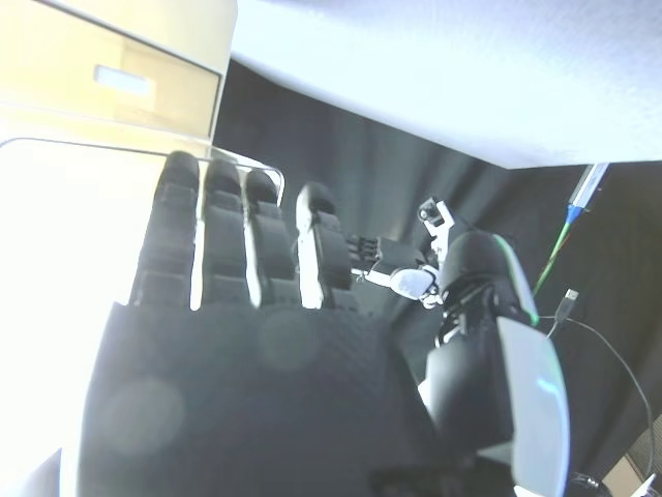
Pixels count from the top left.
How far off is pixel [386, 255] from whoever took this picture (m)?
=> 0.487 meters, roughly.
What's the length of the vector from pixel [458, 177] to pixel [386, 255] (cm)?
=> Approximately 45.9 centimeters.
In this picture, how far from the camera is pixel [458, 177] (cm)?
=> About 82.1 centimeters from the camera.
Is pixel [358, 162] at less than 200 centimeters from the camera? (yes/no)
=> Yes
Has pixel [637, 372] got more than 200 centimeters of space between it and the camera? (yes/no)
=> No
